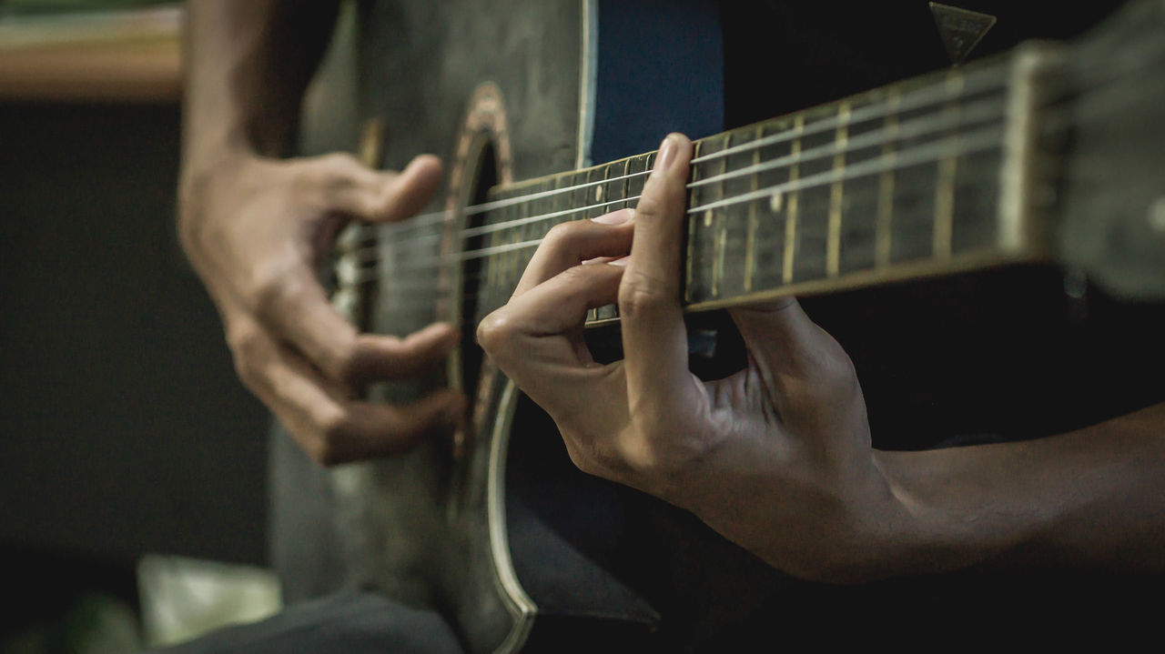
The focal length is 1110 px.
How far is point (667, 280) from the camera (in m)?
0.68
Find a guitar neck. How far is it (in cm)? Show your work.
Position in the image: (818, 195)
Endpoints: (478, 250), (1028, 157)
Size in pixels = sqrt((1028 - 478)**2 + (250 - 157)**2) = 558 px
Physical size ~ 29.0 cm
Depth = focal length * physical size / size in pixels = 1110 * 29.0 / 558 = 57.7 cm
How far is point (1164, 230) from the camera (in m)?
0.48
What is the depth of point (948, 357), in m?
0.84
